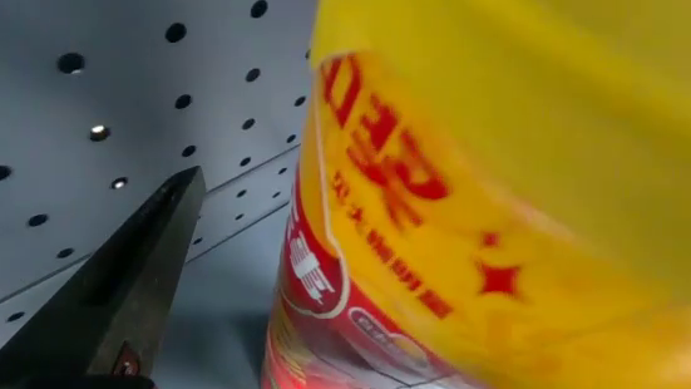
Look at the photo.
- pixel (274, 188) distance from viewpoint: 19.9 centimetres
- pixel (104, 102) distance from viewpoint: 9.6 centimetres
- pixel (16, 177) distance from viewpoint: 9.5 centimetres
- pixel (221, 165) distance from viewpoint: 15.1 centimetres
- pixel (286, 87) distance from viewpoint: 14.1 centimetres
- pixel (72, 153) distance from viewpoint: 10.1 centimetres
